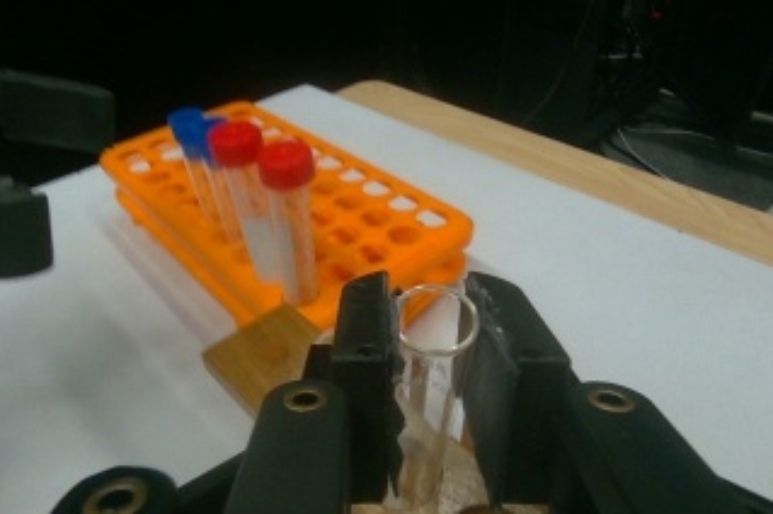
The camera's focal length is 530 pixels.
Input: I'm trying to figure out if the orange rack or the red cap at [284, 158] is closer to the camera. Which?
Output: red cap
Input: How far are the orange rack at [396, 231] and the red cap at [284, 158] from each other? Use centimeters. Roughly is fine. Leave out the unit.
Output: 10
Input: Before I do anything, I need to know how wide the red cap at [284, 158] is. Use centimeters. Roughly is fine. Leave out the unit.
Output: 2
